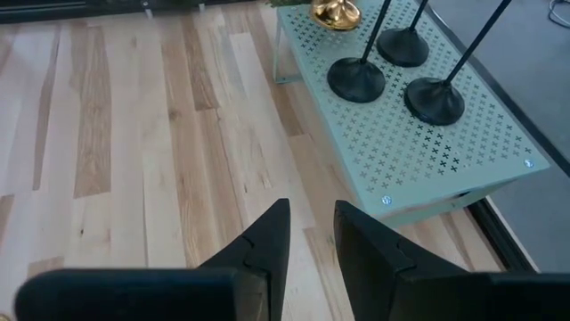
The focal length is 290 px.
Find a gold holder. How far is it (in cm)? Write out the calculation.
Pixel: (335, 13)
Opposite edges: (311, 15), (361, 15)
Apparent size = 361 - 311 = 50 px
Real size ≈ 6.6 cm
Depth = focal length · real size / apparent size = 290 · 6.6 / 50 = 38.3 cm
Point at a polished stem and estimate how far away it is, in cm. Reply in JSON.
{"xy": [456, 70], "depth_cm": 29.5}
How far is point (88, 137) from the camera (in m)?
0.44
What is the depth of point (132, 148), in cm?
43.2
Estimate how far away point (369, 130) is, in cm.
30.9
